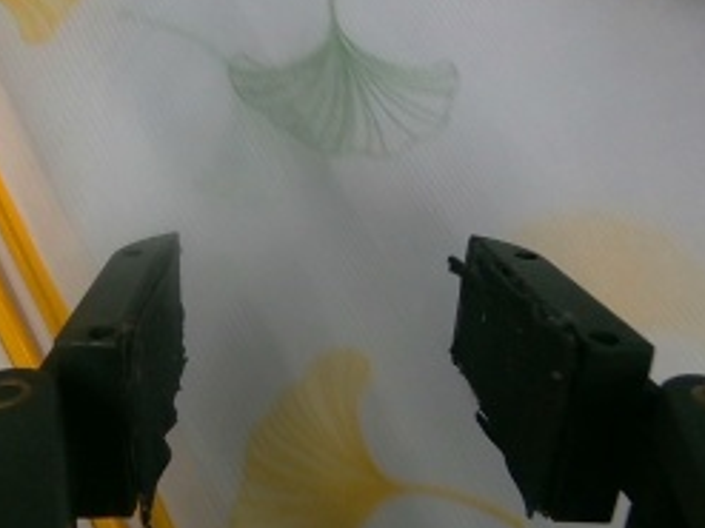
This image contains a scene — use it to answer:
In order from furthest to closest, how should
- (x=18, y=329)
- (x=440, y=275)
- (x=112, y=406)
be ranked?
1. (x=440, y=275)
2. (x=18, y=329)
3. (x=112, y=406)

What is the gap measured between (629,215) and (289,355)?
9.2 cm

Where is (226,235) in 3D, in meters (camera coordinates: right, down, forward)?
(-0.029, -0.006, 0.138)

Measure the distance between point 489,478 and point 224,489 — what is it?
58 millimetres

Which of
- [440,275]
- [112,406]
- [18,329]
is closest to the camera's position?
[112,406]

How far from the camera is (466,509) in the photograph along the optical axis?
139 mm

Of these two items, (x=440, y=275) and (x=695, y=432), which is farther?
(x=440, y=275)

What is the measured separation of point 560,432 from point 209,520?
78mm

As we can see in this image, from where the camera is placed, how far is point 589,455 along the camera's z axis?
0.078 m

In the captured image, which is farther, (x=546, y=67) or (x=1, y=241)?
(x=546, y=67)

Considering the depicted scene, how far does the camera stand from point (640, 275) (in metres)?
0.162

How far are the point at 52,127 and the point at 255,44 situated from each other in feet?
0.172

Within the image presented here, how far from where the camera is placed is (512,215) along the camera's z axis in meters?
0.157

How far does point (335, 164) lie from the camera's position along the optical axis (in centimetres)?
14.9

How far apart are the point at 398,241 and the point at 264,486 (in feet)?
0.205

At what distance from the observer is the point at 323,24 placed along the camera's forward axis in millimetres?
156

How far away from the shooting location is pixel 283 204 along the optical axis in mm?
143

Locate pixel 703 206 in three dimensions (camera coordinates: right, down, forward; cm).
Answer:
(8.7, -1.4, 17.0)

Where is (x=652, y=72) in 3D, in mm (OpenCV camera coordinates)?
(78, -51, 176)

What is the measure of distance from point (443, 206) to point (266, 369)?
0.058 meters

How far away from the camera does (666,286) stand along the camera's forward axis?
0.163 metres

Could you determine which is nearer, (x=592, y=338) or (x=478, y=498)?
(x=592, y=338)

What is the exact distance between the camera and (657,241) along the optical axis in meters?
0.165
